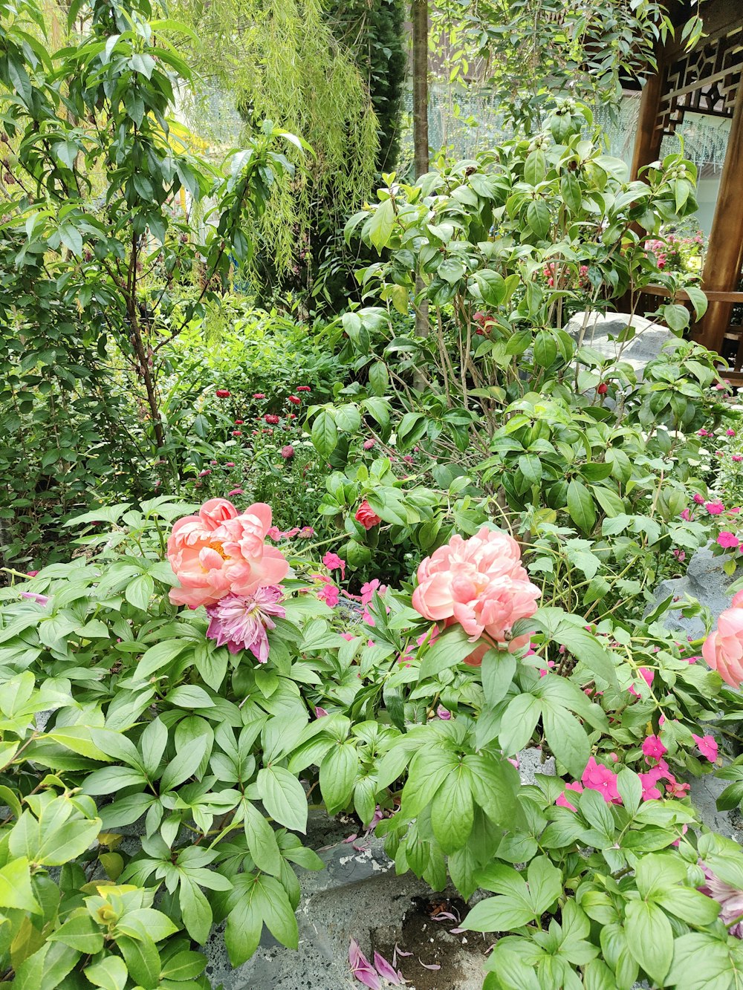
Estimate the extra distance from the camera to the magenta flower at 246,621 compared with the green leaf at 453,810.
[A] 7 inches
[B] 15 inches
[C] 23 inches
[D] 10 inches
[A] 7 inches
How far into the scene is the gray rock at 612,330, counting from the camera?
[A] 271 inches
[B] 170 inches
[B] 170 inches
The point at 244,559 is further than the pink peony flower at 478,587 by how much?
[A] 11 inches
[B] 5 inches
[B] 5 inches
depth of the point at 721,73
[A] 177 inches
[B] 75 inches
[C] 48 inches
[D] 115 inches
[A] 177 inches
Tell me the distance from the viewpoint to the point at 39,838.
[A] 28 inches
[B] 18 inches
[A] 28 inches
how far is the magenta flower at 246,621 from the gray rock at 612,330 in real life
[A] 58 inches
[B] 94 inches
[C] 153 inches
[C] 153 inches
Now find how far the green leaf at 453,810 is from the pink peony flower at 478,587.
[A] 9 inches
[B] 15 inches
[A] 9 inches
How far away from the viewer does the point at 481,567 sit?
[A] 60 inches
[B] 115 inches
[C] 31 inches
[C] 31 inches
